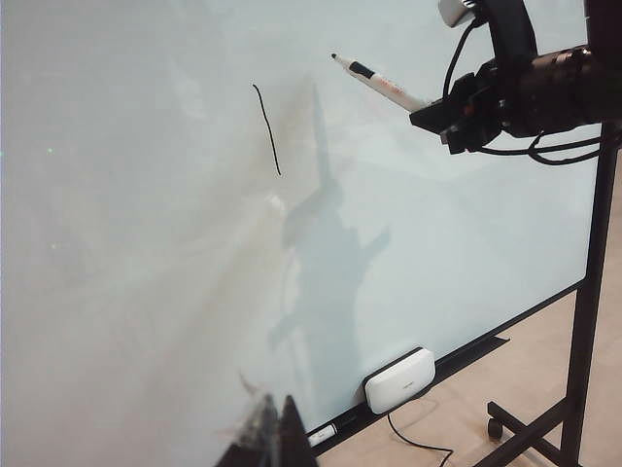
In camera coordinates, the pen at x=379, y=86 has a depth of 44.0 cm.
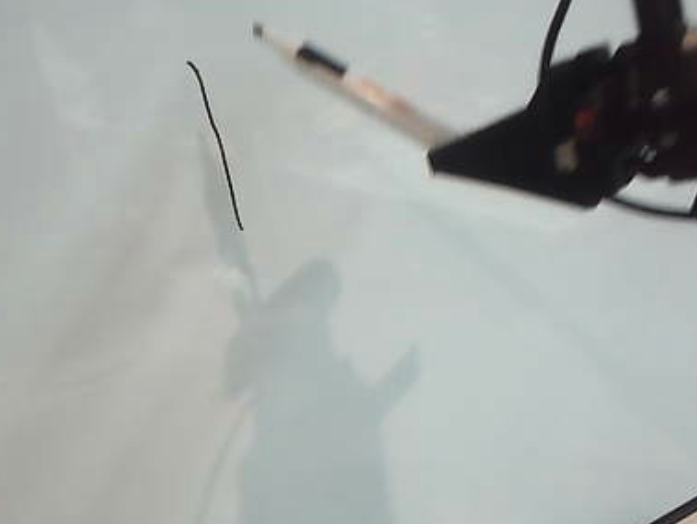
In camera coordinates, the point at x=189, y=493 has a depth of 53.7 cm.
